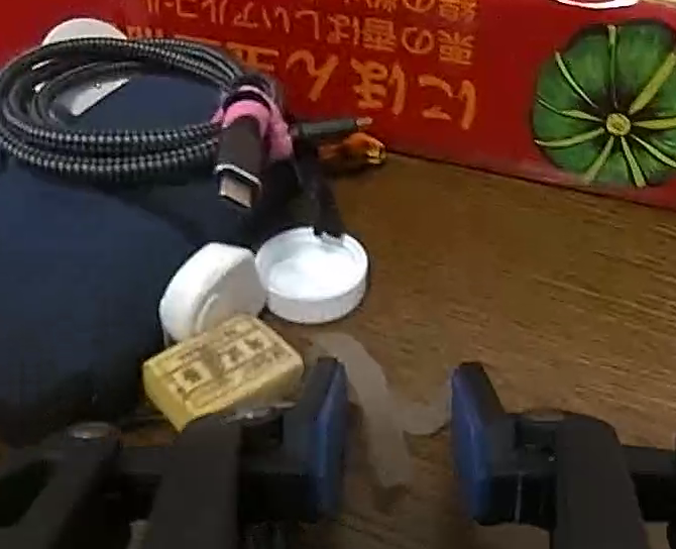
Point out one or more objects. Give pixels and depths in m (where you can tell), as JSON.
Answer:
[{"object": "small yellow block", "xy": [223, 372], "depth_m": 0.161}, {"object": "upturned white lid", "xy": [314, 262], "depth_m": 0.196}, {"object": "dark blue pouch", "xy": [43, 283], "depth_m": 0.168}, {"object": "red box", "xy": [357, 62], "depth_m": 0.232}, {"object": "coiled cable", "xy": [123, 105]}]

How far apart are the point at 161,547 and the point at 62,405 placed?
95mm

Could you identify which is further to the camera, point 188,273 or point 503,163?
point 503,163

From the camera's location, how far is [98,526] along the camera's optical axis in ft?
0.262

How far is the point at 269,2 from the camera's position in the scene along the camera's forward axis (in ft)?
0.753

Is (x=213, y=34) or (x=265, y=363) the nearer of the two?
(x=265, y=363)

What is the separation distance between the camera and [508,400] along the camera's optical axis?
0.174 metres

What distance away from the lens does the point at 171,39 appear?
0.244 m

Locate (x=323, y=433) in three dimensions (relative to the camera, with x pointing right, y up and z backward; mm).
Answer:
(-2, -22, -105)

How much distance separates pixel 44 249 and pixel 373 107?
0.119m

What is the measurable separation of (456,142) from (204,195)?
9.0 cm

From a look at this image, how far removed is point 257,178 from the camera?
180 mm

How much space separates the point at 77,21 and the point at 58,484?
0.209 metres

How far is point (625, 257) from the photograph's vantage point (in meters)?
0.212

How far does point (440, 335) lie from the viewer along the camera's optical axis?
0.622 ft

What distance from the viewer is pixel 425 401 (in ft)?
0.572

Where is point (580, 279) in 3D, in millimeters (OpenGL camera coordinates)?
(68, -2, -205)

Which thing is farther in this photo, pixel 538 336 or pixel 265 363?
pixel 538 336
